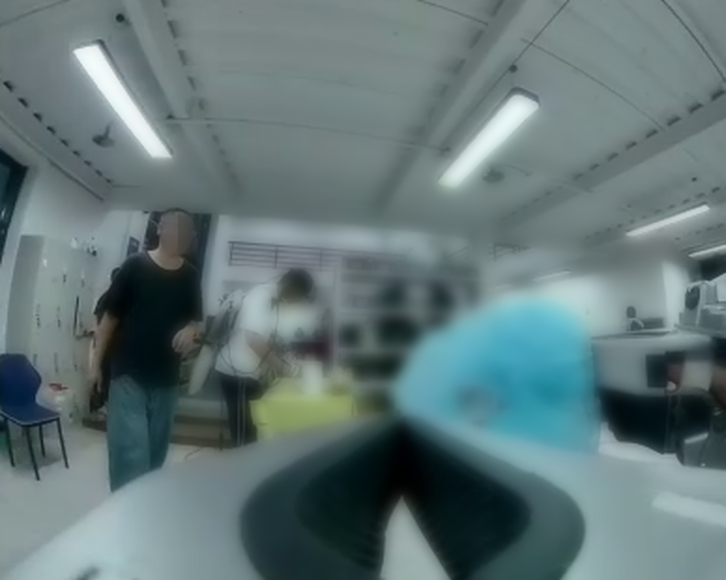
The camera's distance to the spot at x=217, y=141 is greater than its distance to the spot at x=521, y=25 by 5 ft.
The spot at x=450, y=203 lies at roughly 12 ft from the camera.
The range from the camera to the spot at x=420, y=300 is 11 ft.
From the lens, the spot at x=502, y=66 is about 5 ft away.
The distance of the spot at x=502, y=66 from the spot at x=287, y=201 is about 9 ft.
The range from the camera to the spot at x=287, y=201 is 12 ft.
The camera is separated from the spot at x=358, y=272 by 10 ft.
